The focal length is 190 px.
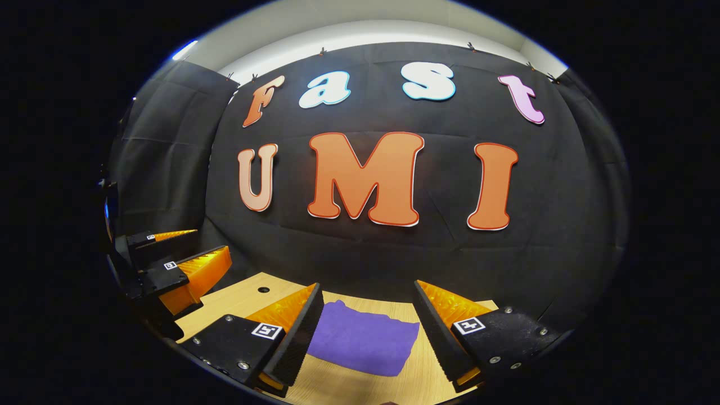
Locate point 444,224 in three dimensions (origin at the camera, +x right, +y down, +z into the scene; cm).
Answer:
(24.4, 5.6, 49.2)

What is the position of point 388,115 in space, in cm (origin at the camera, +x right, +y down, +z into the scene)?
(8.1, -31.7, 47.3)

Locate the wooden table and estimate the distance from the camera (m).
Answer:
(247, 298), 0.517 m

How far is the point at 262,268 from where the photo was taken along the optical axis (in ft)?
2.461

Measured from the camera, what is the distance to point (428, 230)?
50.7 cm

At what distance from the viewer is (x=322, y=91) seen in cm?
53.1

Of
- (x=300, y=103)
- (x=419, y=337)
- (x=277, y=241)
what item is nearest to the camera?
(x=419, y=337)

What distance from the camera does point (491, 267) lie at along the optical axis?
48.7cm

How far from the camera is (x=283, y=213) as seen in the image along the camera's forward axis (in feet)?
2.040

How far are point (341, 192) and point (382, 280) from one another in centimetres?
37.8

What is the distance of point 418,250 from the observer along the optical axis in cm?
53.2

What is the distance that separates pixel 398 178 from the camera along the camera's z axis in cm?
48.7

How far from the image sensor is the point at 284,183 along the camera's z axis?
0.593m

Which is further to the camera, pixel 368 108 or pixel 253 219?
pixel 253 219

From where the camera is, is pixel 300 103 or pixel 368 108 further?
pixel 300 103

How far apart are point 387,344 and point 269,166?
2.549 ft

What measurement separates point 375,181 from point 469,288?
568 millimetres

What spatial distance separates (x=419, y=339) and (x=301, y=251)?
54.8 centimetres
